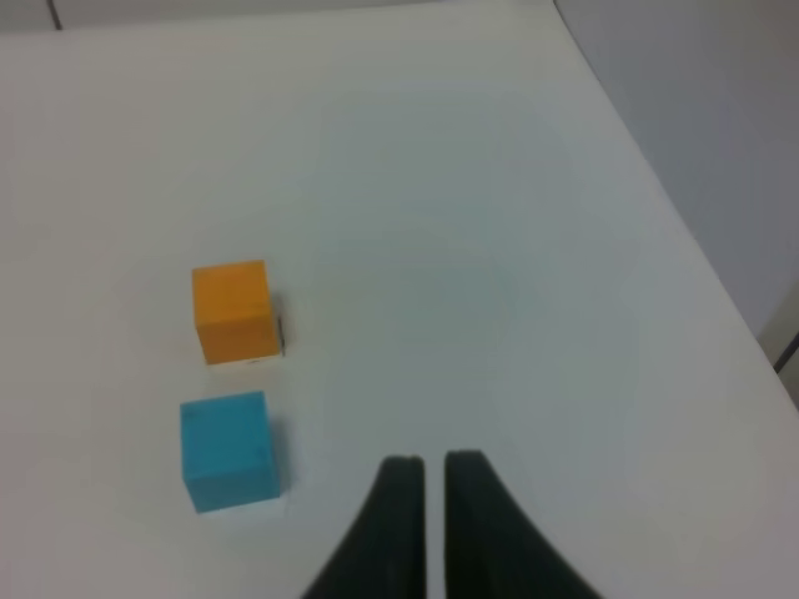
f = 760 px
Would the blue cube at x=226, y=439 get closer to the centre if the camera's view shifted right? Answer: no
The orange block at x=234, y=318 would linger in the frame longest under a pan in which direction, right or left? Answer: left
After a quarter turn to the left, which edge would the blue cube at x=226, y=439 be closer to, the top or bottom? Answer: bottom
Taking image rows numbered from the top, is the row of the orange block at x=234, y=318 minus the row of the blue cube at x=226, y=439 positive or negative? Answer: negative
